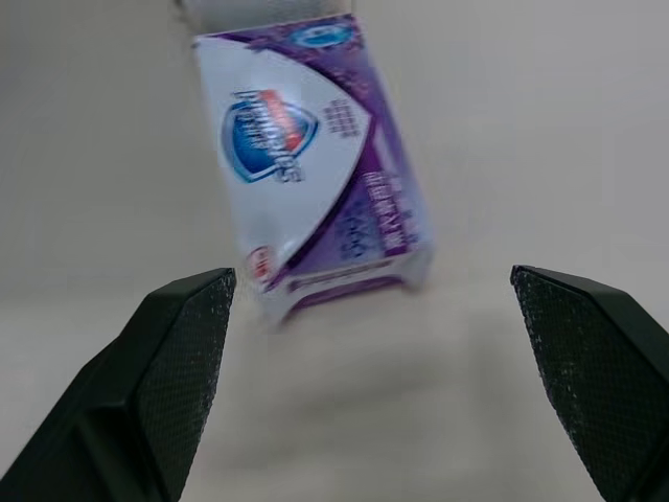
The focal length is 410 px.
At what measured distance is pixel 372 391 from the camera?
0.371 ft

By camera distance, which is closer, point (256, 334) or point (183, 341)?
point (183, 341)

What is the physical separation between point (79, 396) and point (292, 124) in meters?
0.093

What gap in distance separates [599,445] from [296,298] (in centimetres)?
7.9

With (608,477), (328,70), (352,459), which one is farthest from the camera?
(328,70)

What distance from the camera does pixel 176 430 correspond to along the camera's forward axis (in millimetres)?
67

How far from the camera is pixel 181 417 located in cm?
6.9

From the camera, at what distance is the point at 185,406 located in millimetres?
71

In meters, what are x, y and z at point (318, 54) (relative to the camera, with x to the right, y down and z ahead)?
(-0.007, -0.067, 0.139)

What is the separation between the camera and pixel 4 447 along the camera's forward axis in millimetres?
108

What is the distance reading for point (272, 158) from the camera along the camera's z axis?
4.72 inches

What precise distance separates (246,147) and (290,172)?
0.016m

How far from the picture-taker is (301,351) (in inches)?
4.77

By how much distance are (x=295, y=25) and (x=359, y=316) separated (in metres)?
0.105

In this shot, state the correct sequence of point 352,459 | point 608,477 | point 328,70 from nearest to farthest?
1. point 608,477
2. point 352,459
3. point 328,70

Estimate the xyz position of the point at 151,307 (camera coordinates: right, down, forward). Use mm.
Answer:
(-33, 10, 71)

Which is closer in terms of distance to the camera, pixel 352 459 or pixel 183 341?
pixel 183 341

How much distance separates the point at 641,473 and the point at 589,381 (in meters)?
0.015

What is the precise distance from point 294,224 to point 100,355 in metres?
0.061

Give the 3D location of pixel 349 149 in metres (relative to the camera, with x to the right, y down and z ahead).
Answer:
(0.003, -0.030, 0.123)

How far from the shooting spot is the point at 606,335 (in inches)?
2.66

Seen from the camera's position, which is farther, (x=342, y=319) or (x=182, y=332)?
(x=342, y=319)

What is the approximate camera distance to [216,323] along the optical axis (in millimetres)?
90
